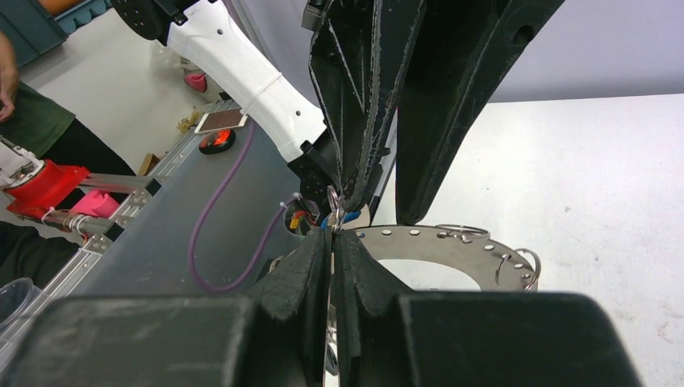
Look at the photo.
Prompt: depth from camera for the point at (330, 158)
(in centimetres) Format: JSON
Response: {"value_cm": 42.4}

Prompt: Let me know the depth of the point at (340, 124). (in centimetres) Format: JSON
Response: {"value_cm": 15.1}

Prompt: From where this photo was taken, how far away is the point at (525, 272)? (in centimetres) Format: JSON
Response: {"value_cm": 17.1}

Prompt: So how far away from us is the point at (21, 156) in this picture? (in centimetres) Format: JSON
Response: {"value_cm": 82.1}

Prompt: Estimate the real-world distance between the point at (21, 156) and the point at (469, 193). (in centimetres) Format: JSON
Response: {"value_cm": 99.8}

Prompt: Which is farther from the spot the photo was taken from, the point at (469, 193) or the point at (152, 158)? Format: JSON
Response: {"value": "point at (152, 158)"}

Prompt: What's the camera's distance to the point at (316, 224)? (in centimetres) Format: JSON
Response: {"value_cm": 52.8}

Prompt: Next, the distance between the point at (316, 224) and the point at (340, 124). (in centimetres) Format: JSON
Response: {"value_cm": 38.6}

